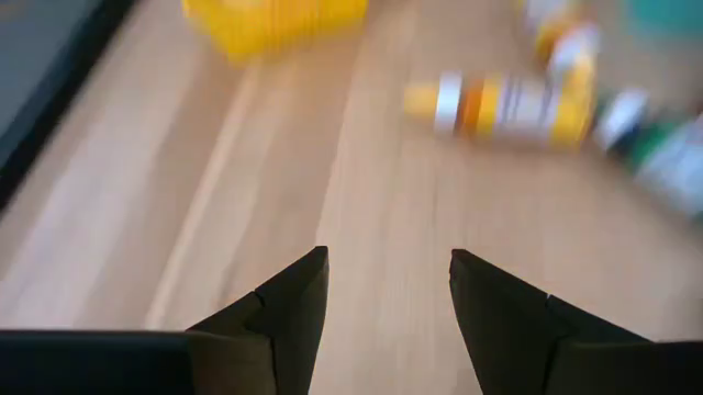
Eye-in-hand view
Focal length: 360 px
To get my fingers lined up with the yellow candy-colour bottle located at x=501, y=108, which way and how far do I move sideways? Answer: Right by 8.3 cm
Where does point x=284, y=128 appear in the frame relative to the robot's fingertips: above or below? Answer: Above
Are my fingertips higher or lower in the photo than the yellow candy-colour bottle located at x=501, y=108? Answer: Lower
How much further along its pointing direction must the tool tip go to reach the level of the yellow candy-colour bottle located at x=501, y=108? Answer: 13.7 cm
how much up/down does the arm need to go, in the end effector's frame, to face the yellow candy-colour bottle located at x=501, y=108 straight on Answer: Up by 3.4 cm
